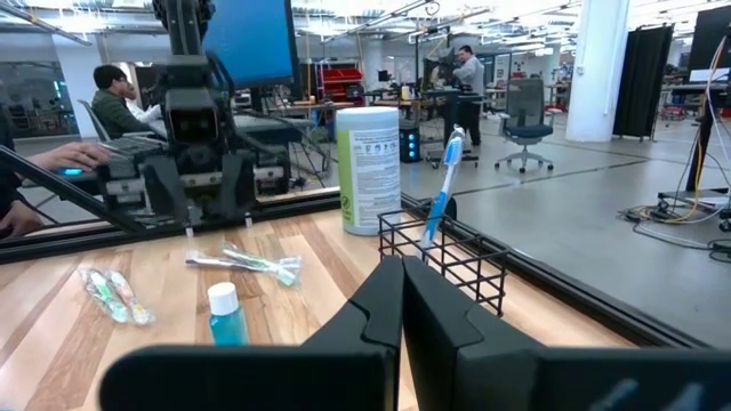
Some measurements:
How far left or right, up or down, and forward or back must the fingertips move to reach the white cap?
12.4 centimeters left, 11.6 centimeters down and 14.7 centimeters forward
